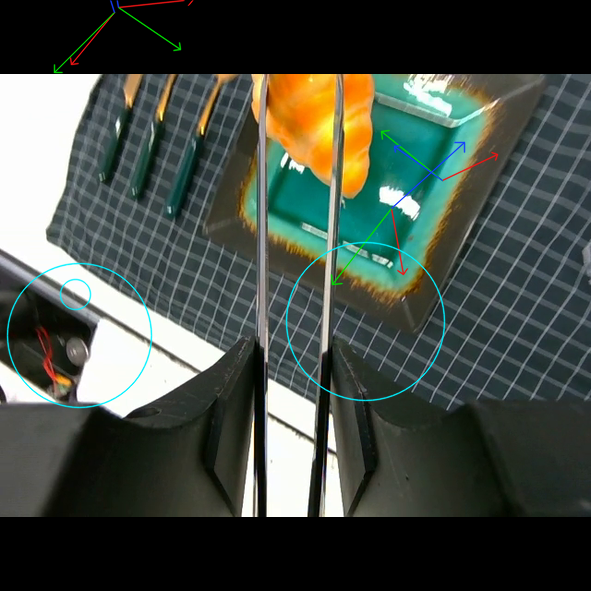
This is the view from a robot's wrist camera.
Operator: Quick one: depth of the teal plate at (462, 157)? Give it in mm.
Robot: 273
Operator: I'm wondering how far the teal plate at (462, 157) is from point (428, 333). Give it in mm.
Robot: 140
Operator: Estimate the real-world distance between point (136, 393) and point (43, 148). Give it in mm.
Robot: 292
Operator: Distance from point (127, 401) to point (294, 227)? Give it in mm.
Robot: 268
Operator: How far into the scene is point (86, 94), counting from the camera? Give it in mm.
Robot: 379
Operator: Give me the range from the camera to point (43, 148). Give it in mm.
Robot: 402
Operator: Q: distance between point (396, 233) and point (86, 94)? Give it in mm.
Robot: 352
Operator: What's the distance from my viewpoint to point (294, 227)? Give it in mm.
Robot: 318
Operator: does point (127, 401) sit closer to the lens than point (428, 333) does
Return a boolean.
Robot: false
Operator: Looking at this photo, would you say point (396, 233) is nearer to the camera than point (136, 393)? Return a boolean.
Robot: true
